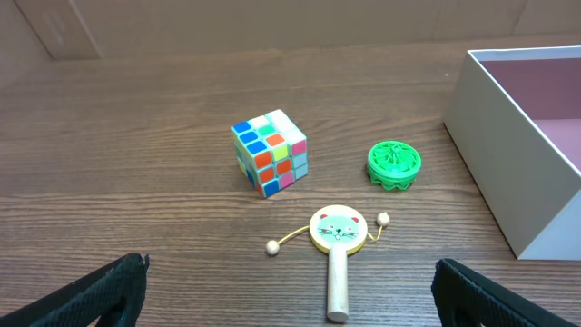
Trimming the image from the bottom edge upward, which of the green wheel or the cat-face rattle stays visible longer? the green wheel
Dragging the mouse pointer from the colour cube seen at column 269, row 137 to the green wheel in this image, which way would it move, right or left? right
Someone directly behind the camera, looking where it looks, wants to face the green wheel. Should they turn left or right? right
